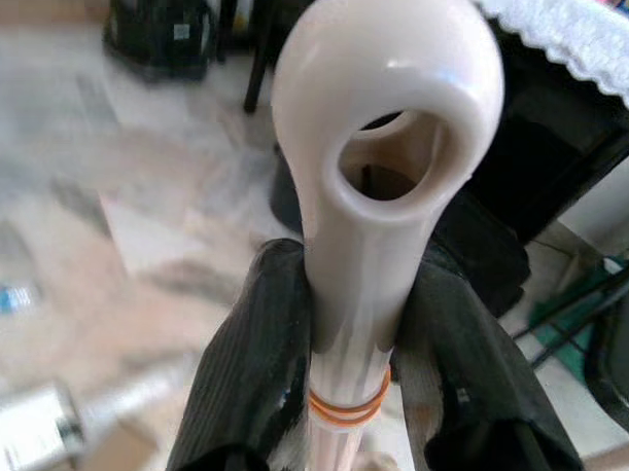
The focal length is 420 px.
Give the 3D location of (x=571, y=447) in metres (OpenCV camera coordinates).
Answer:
(0.038, 0.031, 0.060)

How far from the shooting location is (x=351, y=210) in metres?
0.06

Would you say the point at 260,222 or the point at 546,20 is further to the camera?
the point at 260,222

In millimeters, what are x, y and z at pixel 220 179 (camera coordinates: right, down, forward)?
(-266, -159, 1190)

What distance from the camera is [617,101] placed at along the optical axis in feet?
3.02

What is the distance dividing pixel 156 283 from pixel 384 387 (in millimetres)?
893

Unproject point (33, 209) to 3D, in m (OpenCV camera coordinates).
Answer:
(-0.615, -0.057, 0.913)

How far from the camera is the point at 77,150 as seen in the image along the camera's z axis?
1049 mm

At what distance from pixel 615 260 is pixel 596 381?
597mm

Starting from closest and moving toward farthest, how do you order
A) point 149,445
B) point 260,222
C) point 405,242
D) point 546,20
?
point 405,242 < point 149,445 < point 546,20 < point 260,222

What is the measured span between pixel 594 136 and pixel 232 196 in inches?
36.39

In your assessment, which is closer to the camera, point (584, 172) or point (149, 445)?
point (149, 445)

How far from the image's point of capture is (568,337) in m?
0.86

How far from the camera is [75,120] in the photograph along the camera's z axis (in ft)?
3.64

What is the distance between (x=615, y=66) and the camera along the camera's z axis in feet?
2.85

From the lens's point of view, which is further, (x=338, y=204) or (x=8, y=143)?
(x=8, y=143)

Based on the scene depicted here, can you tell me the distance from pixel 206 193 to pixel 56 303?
1.489 feet

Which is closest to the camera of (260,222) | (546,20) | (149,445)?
(149,445)

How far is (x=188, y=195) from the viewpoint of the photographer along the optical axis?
1.10 meters

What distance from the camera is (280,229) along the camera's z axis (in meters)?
1.16

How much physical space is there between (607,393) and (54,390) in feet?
3.09

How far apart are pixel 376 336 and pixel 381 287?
0.02 m

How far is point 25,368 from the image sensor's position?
735 mm
